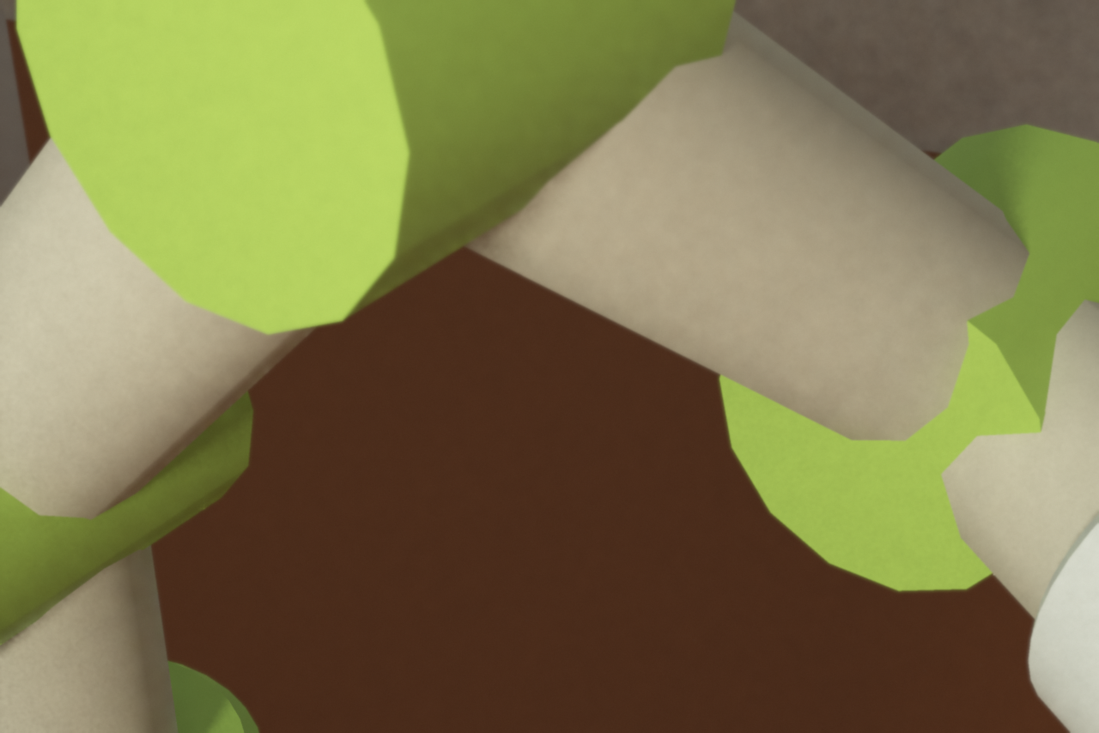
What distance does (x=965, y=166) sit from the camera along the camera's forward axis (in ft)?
1.350

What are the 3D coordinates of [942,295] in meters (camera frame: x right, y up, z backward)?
(0.072, 0.013, -0.355)

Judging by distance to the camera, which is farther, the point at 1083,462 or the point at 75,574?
the point at 75,574

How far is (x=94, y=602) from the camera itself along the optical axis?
0.412m

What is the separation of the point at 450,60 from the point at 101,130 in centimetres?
6.1

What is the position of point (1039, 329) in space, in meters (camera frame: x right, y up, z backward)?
(0.094, 0.007, -0.371)

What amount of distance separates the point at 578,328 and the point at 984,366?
1.924 meters

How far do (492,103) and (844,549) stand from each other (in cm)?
18.3

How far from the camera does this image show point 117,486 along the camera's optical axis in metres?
0.375

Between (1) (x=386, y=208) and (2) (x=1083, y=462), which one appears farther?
(2) (x=1083, y=462)

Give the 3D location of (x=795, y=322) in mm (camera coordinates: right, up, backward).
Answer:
(42, 8, -335)

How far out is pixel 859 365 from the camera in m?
0.353

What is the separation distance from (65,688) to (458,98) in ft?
0.717

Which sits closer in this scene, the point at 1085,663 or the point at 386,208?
the point at 386,208

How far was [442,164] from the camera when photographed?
0.249 m

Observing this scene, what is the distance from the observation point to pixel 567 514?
1972 millimetres

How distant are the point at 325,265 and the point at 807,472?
169 mm

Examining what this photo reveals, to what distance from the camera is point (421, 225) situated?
25.3 cm

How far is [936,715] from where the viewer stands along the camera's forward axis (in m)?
1.712

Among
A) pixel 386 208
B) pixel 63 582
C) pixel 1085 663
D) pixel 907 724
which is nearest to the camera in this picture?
pixel 386 208

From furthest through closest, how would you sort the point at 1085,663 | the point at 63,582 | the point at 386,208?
the point at 63,582 > the point at 1085,663 > the point at 386,208

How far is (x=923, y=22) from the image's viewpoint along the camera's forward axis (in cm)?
259.9

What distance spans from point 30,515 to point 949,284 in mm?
181
